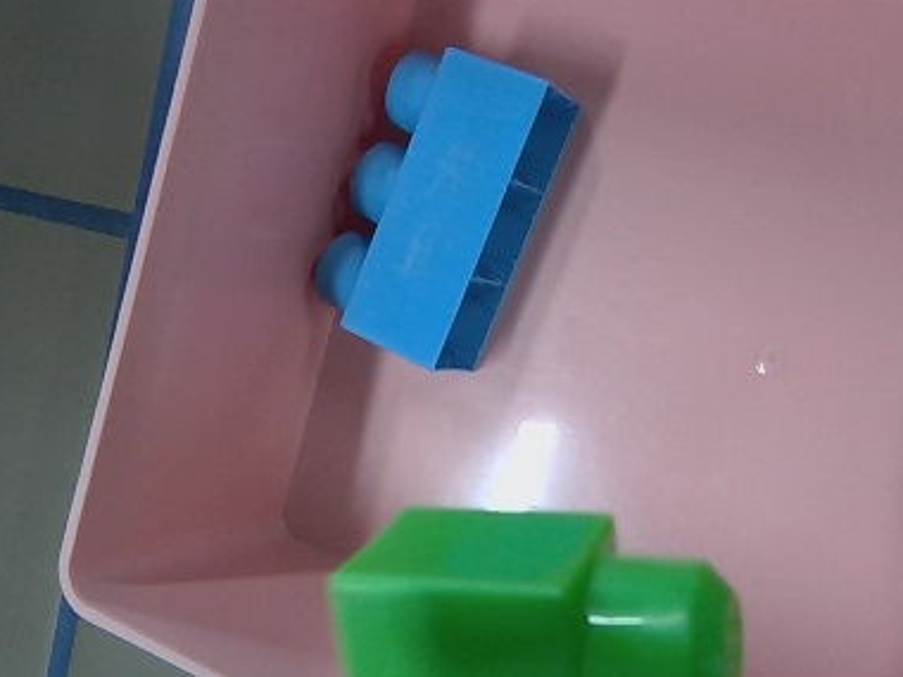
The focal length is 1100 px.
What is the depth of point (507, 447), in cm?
36.8
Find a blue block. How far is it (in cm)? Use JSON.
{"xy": [452, 203], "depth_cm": 34.1}
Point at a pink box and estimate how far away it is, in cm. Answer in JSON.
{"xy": [842, 331], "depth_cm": 32.5}
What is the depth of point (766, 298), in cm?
33.5
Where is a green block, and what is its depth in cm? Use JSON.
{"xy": [542, 675], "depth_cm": 15.0}
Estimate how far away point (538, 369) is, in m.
0.364
